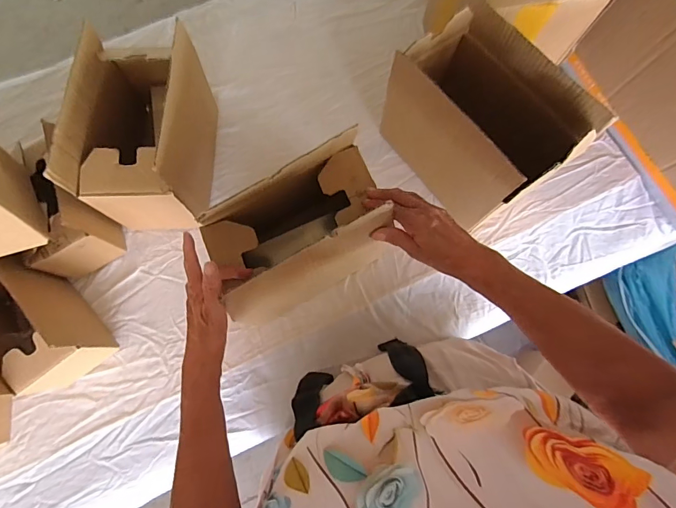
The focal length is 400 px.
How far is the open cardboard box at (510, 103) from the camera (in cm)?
58.2
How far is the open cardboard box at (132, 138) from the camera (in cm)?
60.7
